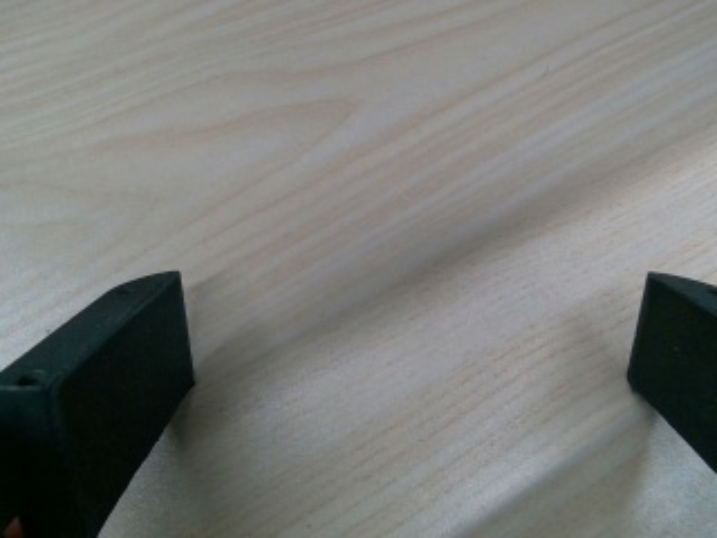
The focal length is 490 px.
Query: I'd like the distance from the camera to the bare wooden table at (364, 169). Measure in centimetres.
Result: 14.9 centimetres
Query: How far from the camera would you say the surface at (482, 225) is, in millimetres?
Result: 142 millimetres
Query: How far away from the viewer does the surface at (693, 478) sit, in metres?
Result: 0.101 metres
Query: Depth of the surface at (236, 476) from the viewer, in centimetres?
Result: 11.5 centimetres
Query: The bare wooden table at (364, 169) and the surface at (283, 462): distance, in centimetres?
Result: 8.6 centimetres
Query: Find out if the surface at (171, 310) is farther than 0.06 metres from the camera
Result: yes
